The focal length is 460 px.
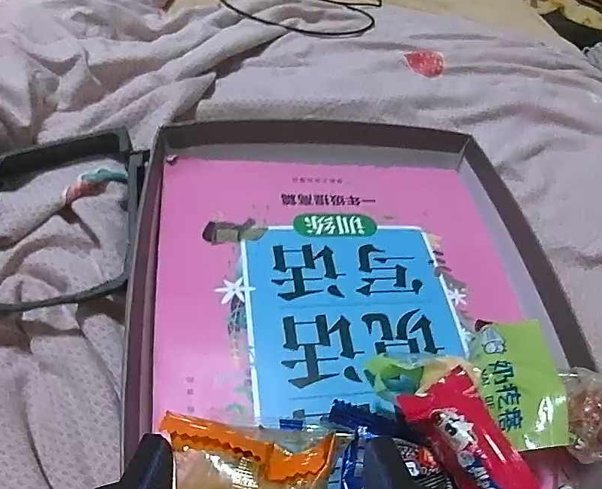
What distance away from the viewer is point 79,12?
15.61 inches

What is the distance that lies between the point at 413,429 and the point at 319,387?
52mm

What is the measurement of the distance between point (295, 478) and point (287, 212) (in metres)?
0.194

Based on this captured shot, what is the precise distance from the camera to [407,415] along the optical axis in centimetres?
16.7

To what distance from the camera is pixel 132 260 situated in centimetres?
21.4

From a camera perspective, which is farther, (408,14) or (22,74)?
(408,14)

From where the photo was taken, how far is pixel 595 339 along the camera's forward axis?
25.2cm

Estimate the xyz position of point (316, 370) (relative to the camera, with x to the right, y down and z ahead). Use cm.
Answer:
(0.7, 6.0, 21.6)

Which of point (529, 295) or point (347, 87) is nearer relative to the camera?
point (529, 295)

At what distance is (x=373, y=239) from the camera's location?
0.281m

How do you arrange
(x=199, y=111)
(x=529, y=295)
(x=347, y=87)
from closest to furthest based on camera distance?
1. (x=529, y=295)
2. (x=199, y=111)
3. (x=347, y=87)

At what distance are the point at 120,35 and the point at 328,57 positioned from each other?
0.709ft

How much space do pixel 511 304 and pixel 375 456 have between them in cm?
19.3

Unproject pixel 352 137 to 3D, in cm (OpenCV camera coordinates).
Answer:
(3.6, -7.7, 32.4)

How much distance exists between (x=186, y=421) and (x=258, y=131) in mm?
230

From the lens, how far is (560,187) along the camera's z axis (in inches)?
14.22

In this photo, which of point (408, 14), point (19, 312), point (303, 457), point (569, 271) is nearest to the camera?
point (303, 457)

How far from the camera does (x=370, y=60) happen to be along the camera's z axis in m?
0.468

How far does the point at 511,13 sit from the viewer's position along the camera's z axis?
830 millimetres

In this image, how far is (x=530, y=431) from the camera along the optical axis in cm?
17.3

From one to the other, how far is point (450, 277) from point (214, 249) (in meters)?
0.139

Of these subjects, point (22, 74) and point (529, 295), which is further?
point (22, 74)

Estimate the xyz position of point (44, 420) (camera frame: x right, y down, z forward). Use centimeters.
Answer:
(-12.4, 8.0, 18.7)
